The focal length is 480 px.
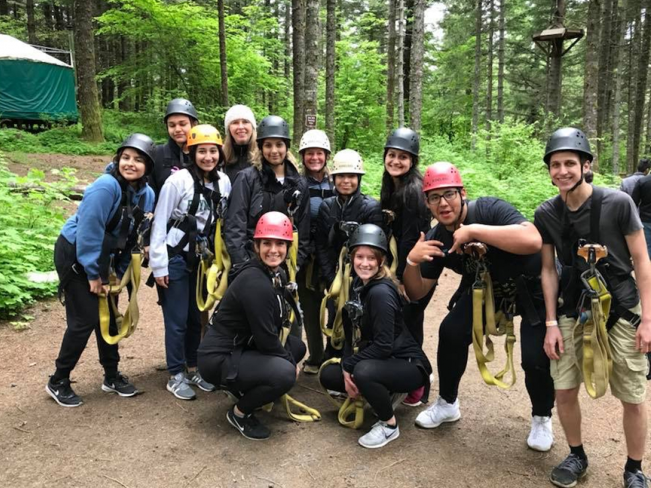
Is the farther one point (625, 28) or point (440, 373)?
point (625, 28)

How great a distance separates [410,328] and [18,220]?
21.7 ft

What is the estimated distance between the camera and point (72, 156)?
57.3ft

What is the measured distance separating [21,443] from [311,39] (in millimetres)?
8977

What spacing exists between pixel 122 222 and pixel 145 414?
1.67 m

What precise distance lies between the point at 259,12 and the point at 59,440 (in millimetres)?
23035

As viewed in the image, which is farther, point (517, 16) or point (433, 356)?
point (517, 16)

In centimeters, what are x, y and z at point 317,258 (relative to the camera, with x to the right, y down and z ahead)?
(-8, 15, 483)

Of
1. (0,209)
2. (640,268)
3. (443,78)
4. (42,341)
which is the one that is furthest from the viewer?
(443,78)

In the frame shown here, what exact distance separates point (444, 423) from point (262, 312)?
74.1 inches

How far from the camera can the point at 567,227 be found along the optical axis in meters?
3.22

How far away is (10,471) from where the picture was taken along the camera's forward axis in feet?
10.8

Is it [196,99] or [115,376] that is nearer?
[115,376]

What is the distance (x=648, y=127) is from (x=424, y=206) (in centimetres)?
3584

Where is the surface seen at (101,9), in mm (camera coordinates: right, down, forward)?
(-13449, -14087, 29132)

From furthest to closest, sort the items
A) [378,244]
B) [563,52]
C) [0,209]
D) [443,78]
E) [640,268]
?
[443,78], [563,52], [0,209], [378,244], [640,268]

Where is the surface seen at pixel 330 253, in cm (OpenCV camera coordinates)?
(5, 9, 473)

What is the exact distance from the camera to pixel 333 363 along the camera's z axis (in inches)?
167

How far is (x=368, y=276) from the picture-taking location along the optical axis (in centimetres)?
394

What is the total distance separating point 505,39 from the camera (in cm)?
2834

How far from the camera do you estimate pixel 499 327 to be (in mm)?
3869

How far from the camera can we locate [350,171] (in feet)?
14.6

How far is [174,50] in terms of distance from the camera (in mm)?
19733
